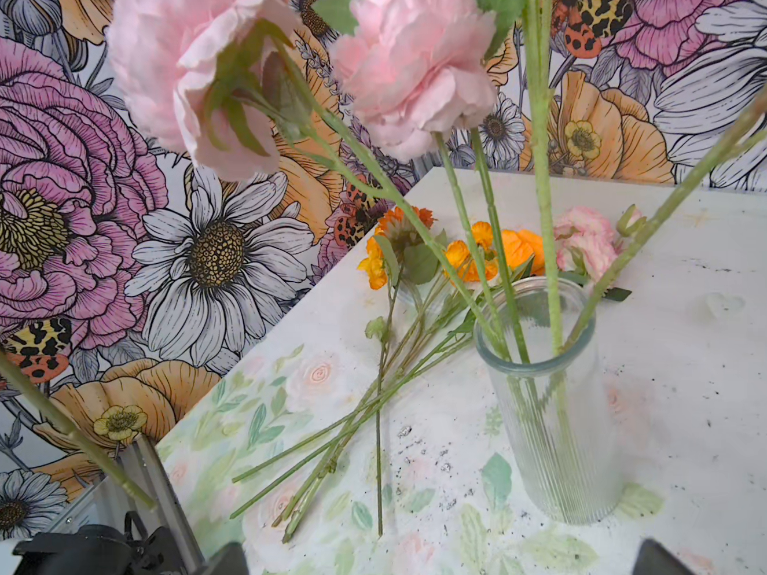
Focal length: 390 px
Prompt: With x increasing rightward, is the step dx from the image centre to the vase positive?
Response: yes

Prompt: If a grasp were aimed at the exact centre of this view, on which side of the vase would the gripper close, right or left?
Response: left

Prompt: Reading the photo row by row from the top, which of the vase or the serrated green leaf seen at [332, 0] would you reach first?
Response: the serrated green leaf

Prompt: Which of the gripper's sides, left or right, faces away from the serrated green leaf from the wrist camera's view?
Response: right

